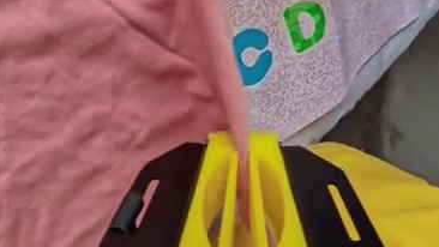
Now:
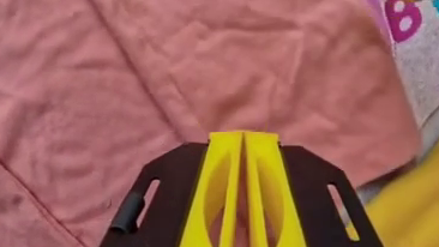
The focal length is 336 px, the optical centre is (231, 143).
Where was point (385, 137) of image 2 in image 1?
hidden
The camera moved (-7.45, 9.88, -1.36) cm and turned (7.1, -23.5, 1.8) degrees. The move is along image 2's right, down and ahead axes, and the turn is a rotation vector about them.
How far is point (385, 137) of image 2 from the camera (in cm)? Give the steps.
In image 1: hidden, so can't triangulate
Estimated depth ≈ 22.4 cm
